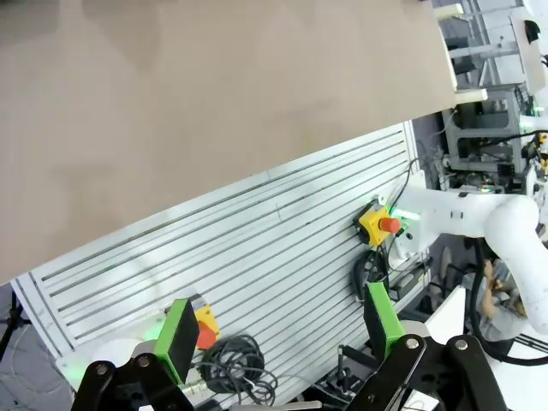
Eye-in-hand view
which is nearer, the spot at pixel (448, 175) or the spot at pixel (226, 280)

the spot at pixel (226, 280)

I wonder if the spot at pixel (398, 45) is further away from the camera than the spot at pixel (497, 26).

nope

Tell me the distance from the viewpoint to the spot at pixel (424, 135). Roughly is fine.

7 feet

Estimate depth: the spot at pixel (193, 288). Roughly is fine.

2 feet

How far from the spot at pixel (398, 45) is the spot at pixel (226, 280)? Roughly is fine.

2 feet

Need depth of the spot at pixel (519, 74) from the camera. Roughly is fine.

10 feet

